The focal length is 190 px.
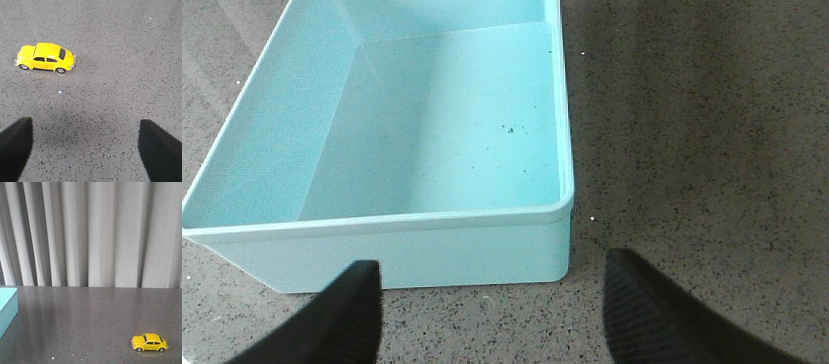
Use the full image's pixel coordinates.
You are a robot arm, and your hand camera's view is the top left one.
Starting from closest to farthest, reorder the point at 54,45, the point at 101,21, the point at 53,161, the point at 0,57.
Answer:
the point at 53,161, the point at 54,45, the point at 0,57, the point at 101,21

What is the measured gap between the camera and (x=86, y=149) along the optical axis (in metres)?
0.28

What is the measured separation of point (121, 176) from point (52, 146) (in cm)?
10.5

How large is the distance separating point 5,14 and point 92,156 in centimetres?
36.6

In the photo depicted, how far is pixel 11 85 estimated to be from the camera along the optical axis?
0.33 meters

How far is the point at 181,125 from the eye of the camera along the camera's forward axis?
307 millimetres

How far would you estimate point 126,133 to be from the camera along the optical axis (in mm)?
294

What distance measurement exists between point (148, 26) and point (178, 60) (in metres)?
0.11

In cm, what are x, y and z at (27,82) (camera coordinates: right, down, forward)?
(-11.4, -1.5, 33.4)

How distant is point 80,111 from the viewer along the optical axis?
1.015ft

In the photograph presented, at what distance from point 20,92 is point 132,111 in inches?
7.69

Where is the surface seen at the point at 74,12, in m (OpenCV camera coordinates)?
(-0.038, -0.186, 0.439)

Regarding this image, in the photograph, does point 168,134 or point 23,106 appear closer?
point 168,134

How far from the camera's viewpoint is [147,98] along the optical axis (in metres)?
0.33

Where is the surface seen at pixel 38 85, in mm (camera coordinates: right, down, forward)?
(-95, -10, 332)

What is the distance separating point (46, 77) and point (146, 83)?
0.18 metres

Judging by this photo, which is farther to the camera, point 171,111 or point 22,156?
point 171,111

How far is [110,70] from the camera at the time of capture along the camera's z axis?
14.02 inches

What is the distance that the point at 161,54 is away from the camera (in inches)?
15.07

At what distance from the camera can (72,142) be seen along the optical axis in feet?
0.93

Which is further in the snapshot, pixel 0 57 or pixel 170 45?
pixel 170 45

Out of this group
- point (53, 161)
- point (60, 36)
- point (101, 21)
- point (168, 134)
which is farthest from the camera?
point (101, 21)

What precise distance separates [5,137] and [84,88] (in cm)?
24.9
